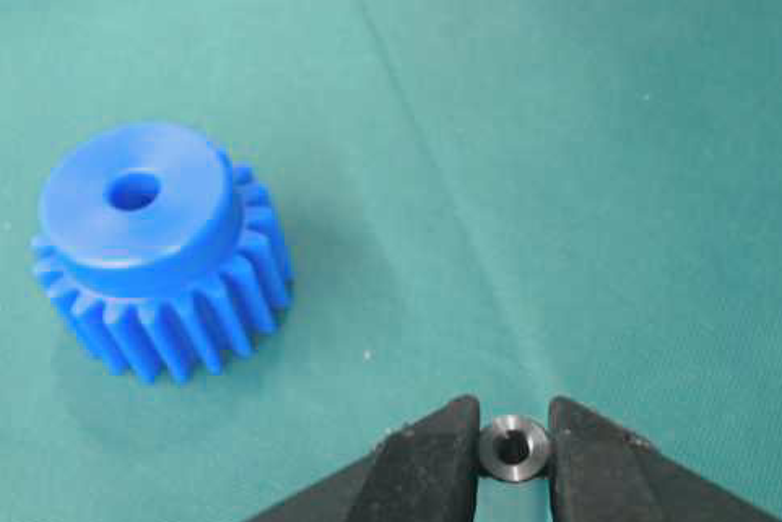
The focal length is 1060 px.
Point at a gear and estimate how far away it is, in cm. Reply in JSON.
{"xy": [163, 254], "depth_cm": 26.2}
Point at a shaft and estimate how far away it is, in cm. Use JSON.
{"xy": [516, 446], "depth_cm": 14.6}
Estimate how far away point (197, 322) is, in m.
0.28
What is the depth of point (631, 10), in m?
0.37
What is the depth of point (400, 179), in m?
0.33
